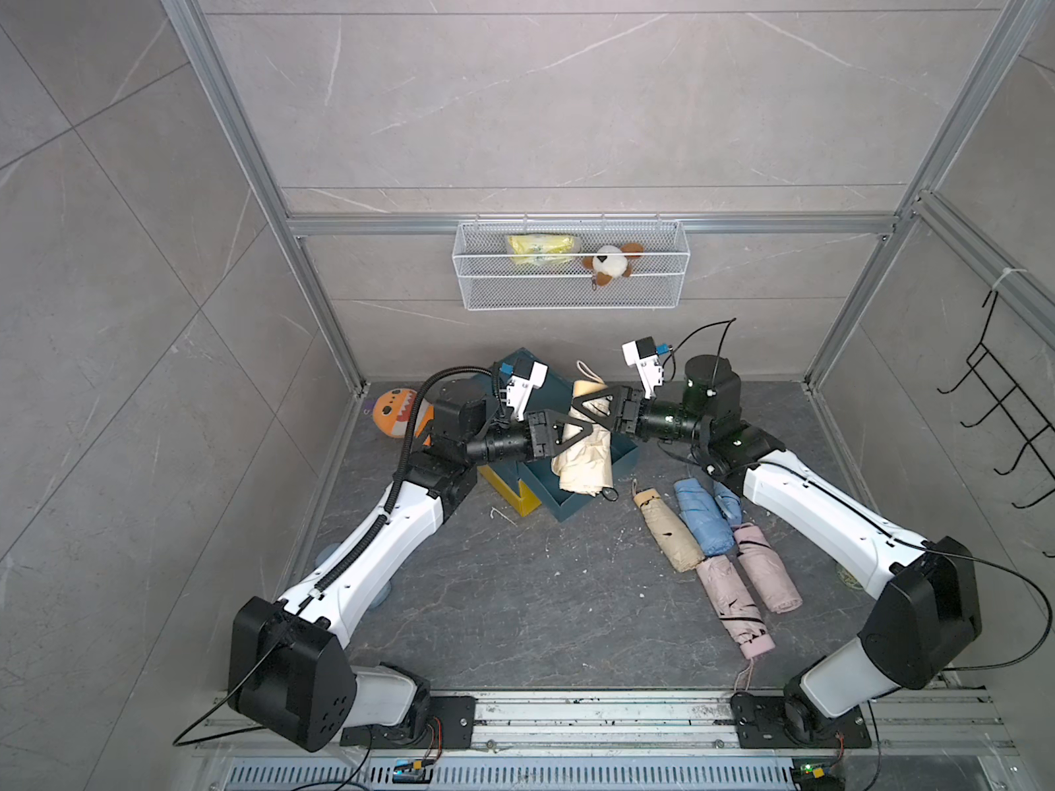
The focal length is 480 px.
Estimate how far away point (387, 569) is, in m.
0.499
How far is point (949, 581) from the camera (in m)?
0.441
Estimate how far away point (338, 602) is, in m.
0.436
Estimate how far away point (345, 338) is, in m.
1.163
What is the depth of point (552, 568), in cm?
91.7
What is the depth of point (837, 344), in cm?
115.5
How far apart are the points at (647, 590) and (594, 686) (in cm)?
19.1
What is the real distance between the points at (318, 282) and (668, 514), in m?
0.887
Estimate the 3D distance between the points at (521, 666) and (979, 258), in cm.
98.6
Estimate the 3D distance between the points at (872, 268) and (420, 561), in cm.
109.9
